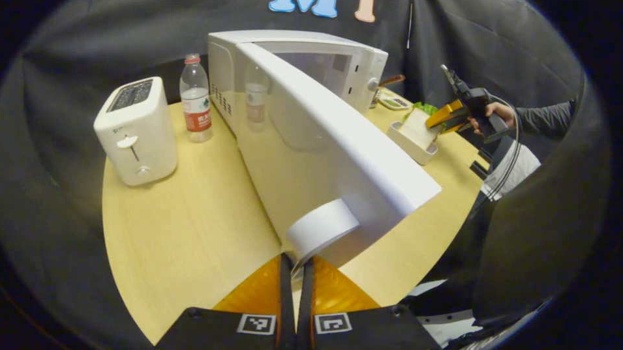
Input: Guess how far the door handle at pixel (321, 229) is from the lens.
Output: 0.111m
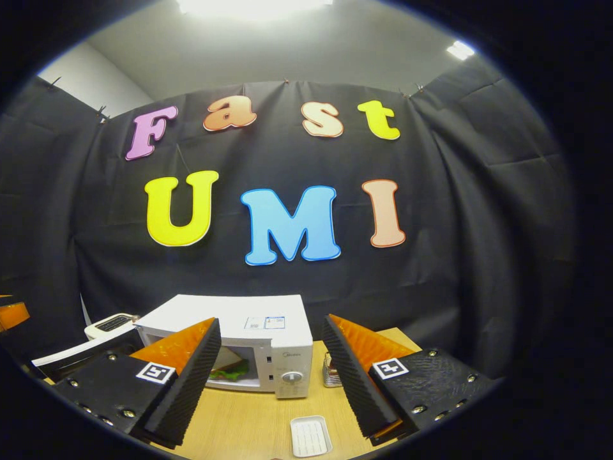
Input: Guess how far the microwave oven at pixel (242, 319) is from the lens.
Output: 0.410m
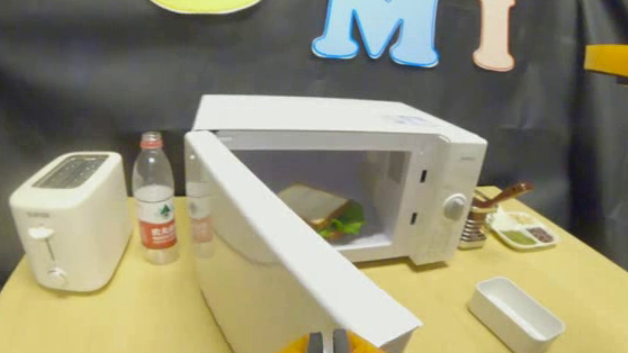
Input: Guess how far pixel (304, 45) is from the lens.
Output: 0.811m
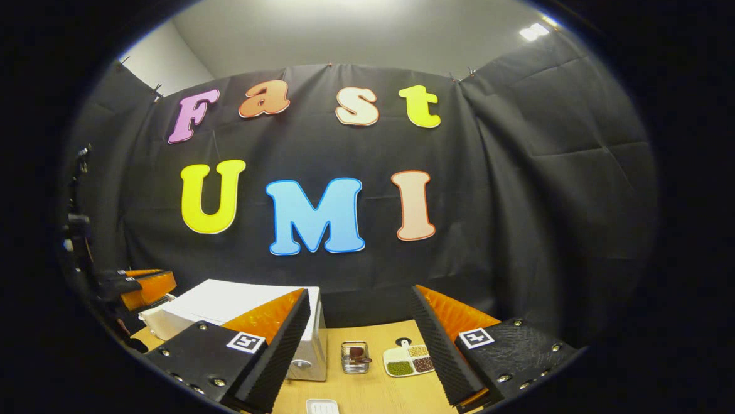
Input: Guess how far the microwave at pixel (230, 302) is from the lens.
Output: 0.382m
